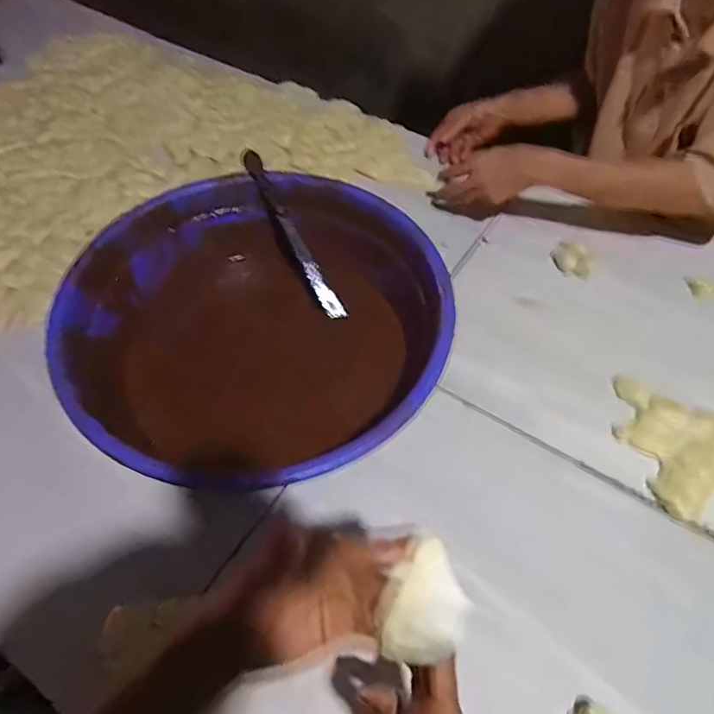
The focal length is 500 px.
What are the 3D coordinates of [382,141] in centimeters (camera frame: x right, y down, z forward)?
(4.7, -40.5, 94.2)

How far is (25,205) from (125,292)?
1.139ft

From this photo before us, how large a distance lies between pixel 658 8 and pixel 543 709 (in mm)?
893

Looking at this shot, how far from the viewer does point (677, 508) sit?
0.569 metres

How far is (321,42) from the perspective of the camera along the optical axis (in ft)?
4.309

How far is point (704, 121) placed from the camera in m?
0.695

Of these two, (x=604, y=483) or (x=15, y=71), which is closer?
(x=604, y=483)

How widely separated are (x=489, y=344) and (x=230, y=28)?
3.766 feet

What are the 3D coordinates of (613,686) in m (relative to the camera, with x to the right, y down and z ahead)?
(0.253, 0.326, 0.497)

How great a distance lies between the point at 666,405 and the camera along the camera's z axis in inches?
24.78

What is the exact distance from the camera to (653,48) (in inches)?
29.09

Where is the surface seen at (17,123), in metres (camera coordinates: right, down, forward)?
(-0.636, -0.439, 0.941)

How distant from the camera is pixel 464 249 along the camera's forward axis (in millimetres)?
811

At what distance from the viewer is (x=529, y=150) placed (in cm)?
70.9

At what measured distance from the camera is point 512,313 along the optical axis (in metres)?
0.723

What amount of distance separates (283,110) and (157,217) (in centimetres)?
48.3

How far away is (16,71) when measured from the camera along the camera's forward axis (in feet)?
3.576

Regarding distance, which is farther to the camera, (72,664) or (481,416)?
(481,416)

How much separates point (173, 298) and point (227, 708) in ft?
1.587

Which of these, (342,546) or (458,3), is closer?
(342,546)

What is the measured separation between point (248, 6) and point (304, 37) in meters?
0.151

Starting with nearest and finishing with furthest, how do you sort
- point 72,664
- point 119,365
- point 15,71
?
1. point 72,664
2. point 119,365
3. point 15,71

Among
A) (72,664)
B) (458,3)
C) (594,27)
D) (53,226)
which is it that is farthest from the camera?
(458,3)
